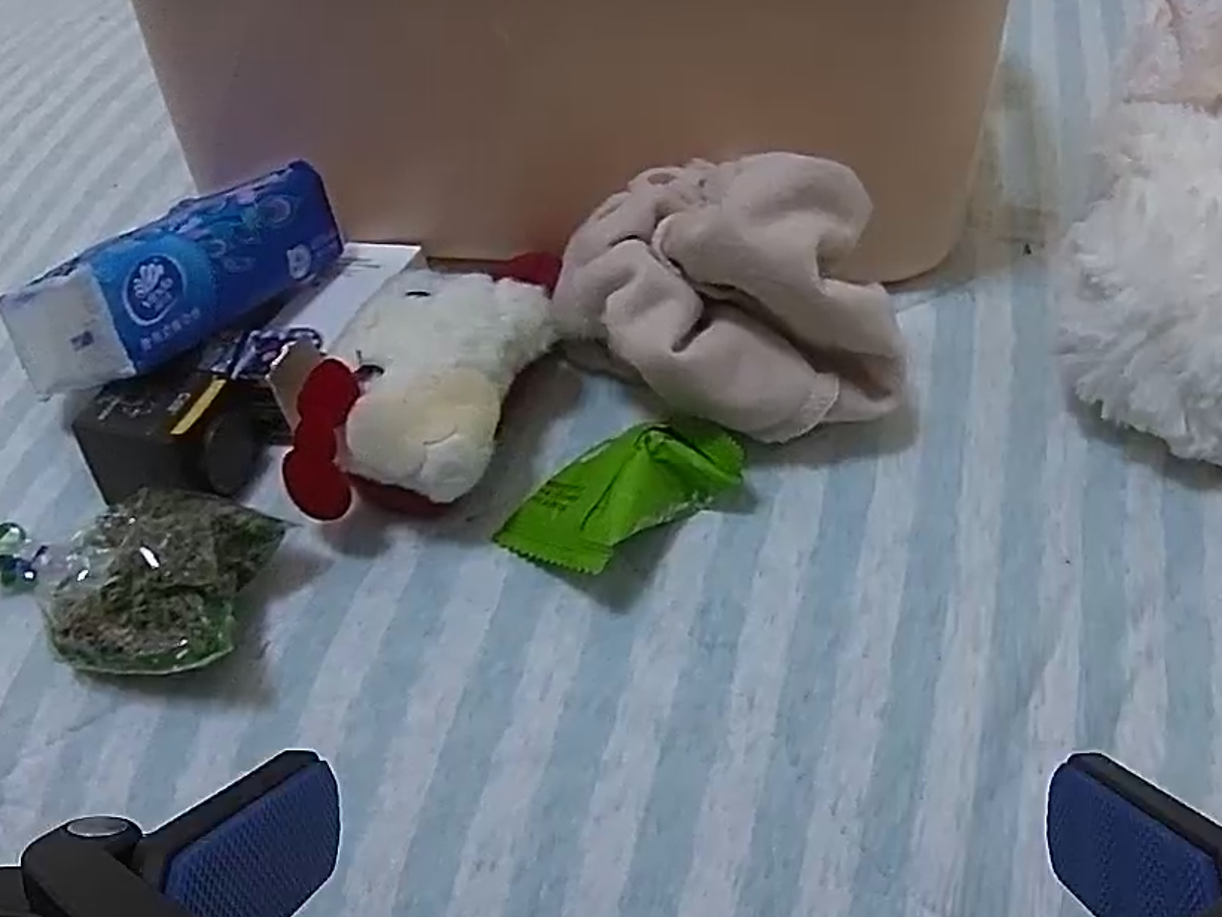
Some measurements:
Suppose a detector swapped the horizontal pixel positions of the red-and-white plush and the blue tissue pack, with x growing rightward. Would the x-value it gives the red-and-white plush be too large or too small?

too small

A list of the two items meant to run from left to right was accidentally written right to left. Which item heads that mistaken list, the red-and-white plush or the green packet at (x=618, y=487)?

the green packet

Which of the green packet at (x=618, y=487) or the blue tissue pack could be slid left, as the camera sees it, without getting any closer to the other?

the blue tissue pack

